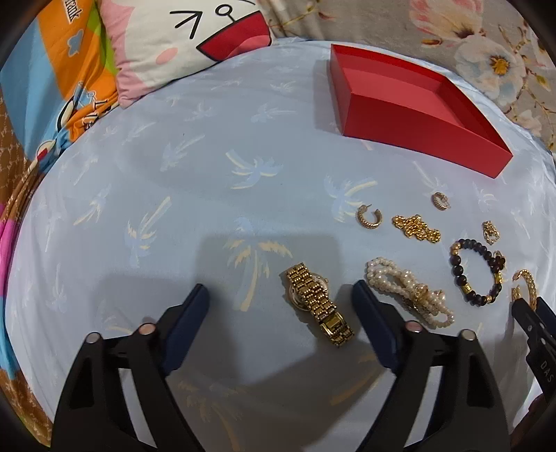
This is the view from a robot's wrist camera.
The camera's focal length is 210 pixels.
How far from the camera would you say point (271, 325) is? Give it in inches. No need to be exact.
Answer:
That's 4 in.
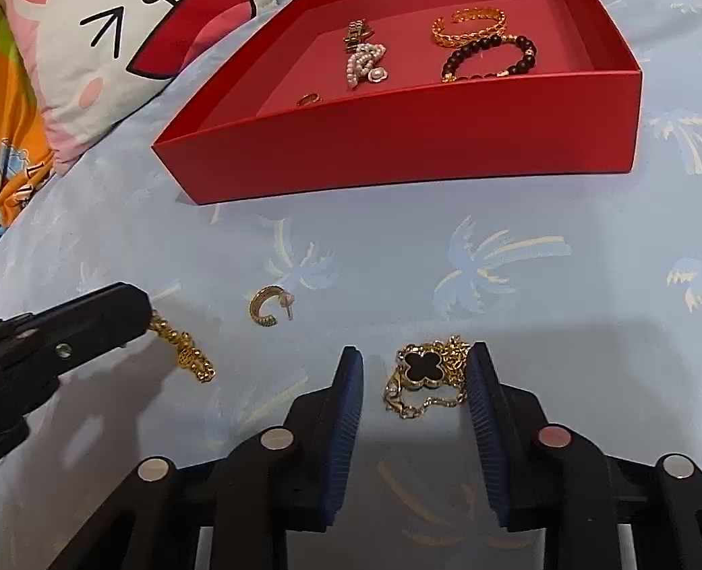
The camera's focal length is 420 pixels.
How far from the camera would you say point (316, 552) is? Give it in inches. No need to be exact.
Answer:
That's 4 in.
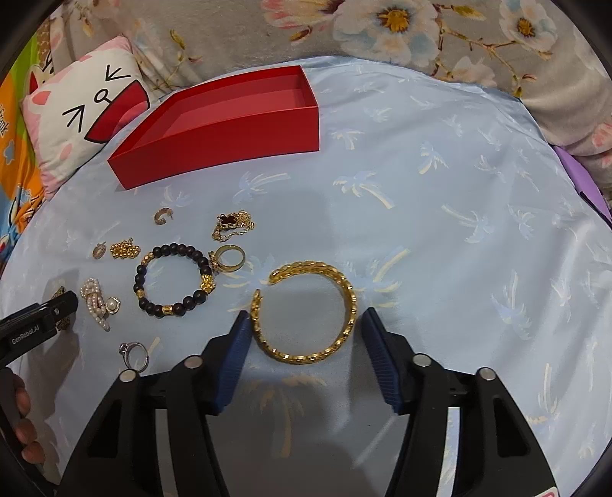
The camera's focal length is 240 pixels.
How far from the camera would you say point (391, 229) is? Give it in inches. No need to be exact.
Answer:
That's 6 in.
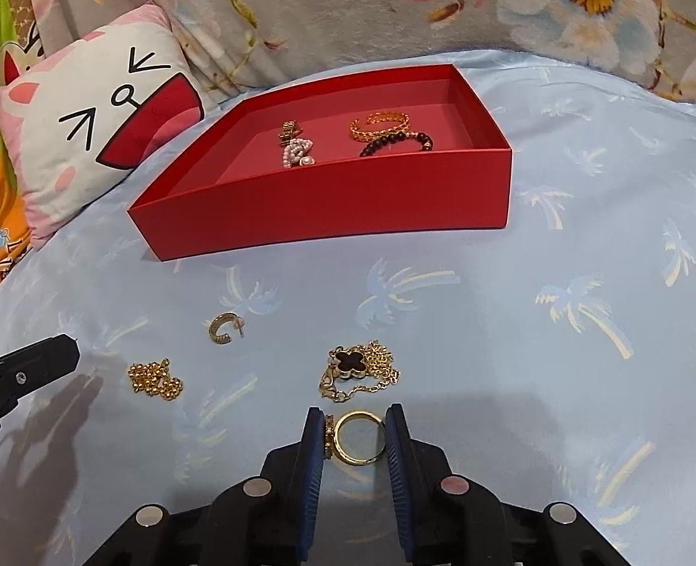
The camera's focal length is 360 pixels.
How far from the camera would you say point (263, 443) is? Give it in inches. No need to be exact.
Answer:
That's 5 in.
